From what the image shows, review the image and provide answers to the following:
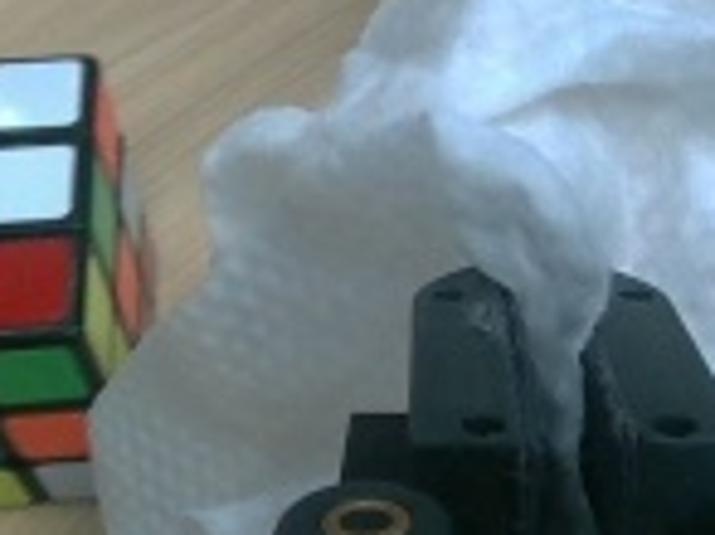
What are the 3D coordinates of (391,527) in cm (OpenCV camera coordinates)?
(0.2, 1.7, 7.0)

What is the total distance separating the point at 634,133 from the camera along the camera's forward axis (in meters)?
0.10

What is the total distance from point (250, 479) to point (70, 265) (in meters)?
0.05

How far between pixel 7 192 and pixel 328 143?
0.08m

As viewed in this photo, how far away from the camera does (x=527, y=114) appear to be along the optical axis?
103 mm

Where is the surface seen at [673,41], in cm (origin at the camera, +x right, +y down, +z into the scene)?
(3.2, -2.2, 10.4)

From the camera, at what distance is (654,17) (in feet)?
0.35

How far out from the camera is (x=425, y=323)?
93mm

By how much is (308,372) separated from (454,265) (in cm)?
2.7

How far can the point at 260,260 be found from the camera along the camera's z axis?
0.12m

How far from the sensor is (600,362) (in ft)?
0.28

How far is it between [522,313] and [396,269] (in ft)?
0.05

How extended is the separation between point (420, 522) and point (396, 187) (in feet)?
0.13

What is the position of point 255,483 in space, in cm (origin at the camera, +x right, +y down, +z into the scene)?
(-1.2, 2.7, 12.9)

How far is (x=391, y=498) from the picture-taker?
0.237 feet

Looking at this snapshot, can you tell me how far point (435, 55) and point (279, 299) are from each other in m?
0.03

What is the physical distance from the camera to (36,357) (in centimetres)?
15.2

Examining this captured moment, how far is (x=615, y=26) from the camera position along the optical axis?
0.10m
